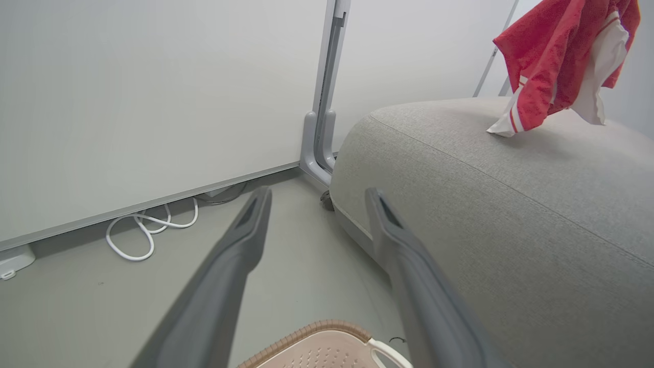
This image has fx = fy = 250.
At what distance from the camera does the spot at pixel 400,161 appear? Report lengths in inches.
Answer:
16.6 inches.
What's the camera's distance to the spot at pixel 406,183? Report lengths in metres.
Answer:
0.414 metres.
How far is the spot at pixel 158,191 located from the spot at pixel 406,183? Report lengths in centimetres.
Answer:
53.3 centimetres.
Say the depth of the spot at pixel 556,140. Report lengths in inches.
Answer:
16.1 inches.
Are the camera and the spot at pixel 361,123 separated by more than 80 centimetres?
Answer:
Nope.
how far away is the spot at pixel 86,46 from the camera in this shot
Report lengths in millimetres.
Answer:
365 millimetres.
